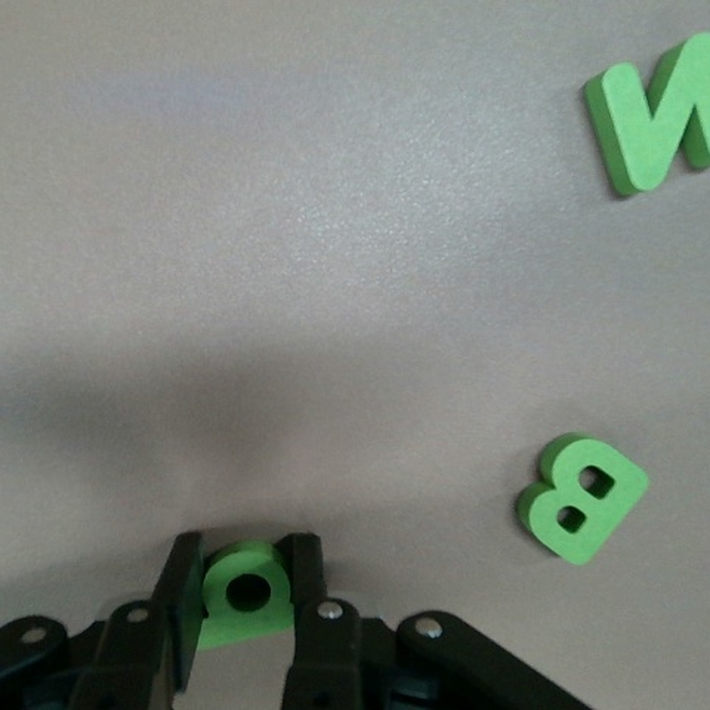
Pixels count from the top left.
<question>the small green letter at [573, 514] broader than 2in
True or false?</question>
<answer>false</answer>
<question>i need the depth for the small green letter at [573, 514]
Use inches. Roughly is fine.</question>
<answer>6in.</answer>
